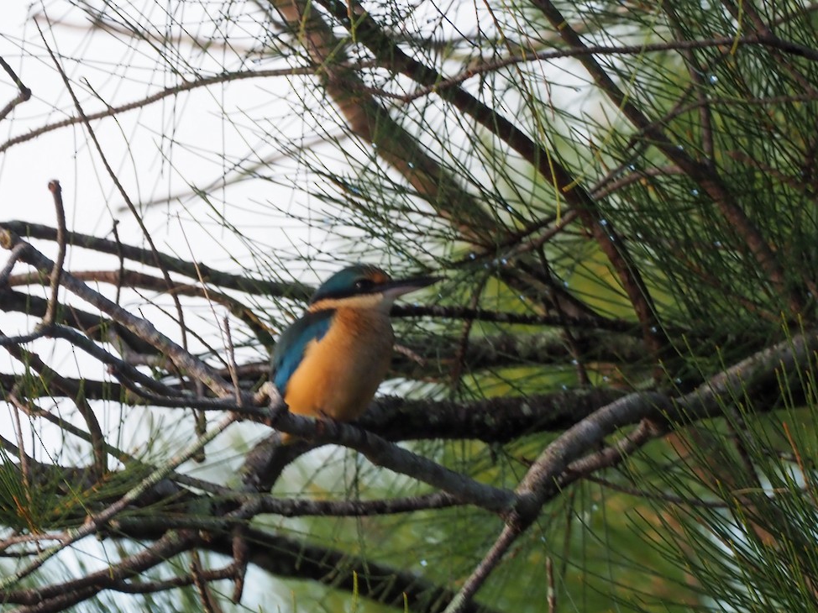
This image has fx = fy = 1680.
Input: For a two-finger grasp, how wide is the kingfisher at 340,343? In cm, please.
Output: 5.2
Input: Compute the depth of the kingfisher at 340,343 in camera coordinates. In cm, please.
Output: 83.1
